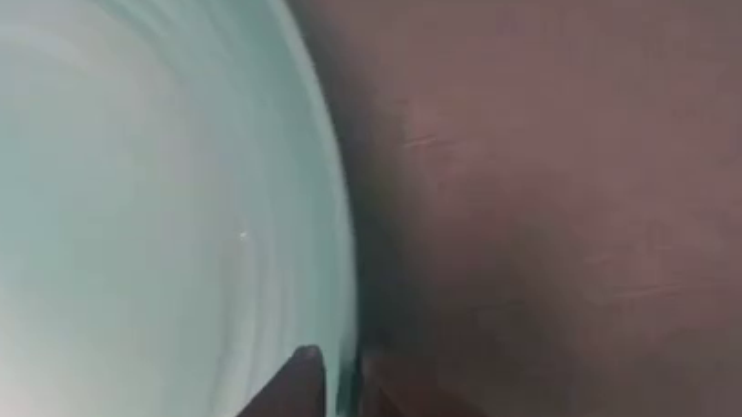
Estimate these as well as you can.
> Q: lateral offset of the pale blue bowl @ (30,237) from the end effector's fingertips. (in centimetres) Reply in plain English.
Measured sideways from the fingers, the position of the pale blue bowl @ (30,237) is 7.9 centimetres left.
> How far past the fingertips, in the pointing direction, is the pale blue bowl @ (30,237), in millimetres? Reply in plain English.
The approach-axis offset between the TCP and the pale blue bowl @ (30,237) is 54 millimetres.
